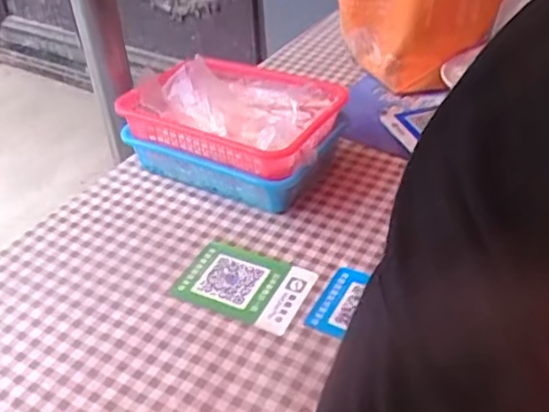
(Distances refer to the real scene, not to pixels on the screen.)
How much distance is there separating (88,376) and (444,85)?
0.750 meters

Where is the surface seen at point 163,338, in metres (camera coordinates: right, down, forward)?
(-0.116, 0.139, 0.653)

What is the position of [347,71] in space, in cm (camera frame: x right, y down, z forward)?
(13.3, -24.7, 116.1)

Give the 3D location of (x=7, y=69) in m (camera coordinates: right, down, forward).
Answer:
(-1.000, -0.510, 2.310)

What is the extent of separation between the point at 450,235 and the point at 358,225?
1.737 ft

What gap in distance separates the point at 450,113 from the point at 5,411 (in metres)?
0.511

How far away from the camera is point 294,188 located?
2.679ft

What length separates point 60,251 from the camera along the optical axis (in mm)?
764

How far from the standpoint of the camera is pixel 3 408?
23.21 inches

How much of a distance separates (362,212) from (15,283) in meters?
0.433

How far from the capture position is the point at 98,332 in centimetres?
66.2

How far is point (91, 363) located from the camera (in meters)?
0.630

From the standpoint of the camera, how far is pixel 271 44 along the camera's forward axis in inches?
80.13

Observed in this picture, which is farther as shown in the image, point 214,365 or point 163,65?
point 163,65

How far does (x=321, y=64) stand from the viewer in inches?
47.59

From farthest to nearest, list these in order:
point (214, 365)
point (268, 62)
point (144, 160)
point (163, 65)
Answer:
point (163, 65) > point (268, 62) > point (144, 160) > point (214, 365)

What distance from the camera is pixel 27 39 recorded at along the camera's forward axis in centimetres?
218.6

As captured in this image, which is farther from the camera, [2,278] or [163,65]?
[163,65]

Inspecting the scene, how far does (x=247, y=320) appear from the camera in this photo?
67.1 centimetres

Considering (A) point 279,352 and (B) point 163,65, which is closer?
(A) point 279,352

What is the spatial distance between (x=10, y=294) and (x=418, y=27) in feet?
2.431

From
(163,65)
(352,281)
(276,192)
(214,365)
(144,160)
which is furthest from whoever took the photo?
(163,65)

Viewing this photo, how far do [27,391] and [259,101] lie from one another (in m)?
0.491
